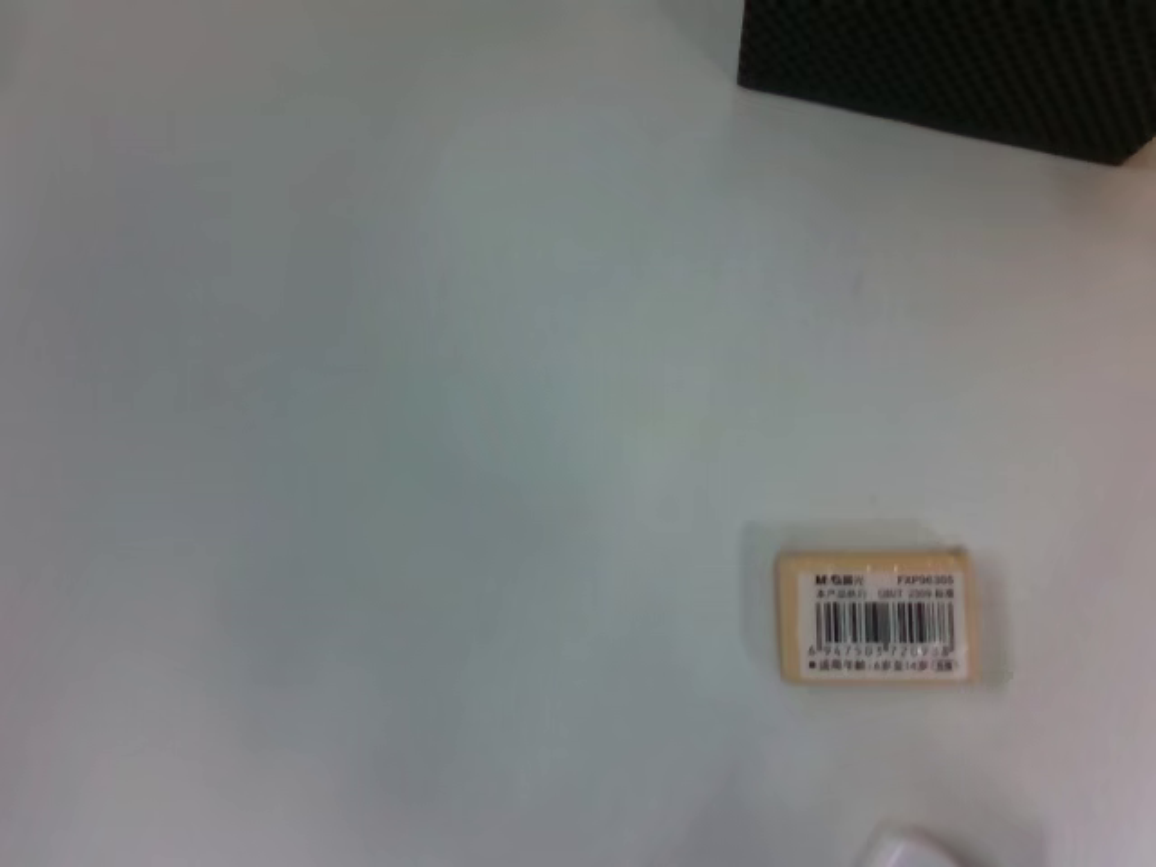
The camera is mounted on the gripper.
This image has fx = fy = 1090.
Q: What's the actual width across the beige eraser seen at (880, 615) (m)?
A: 0.021
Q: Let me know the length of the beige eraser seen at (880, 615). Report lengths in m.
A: 0.031
